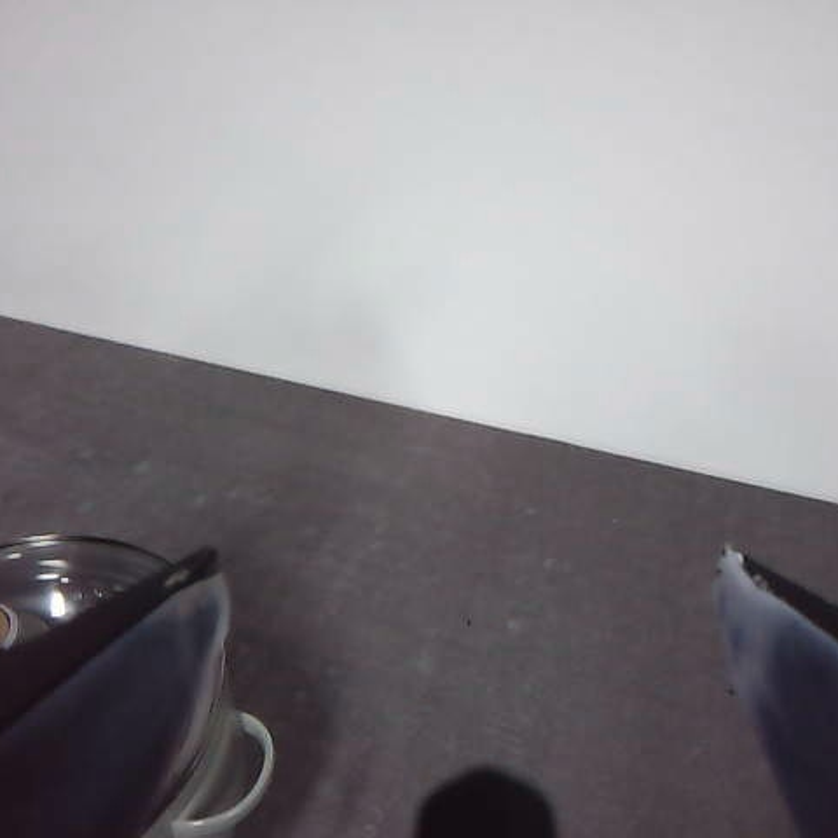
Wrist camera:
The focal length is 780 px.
- jaws-to-pot located at (x=234, y=769) translation: left 13.6 cm, then down 28.0 cm, then forward 23.4 cm
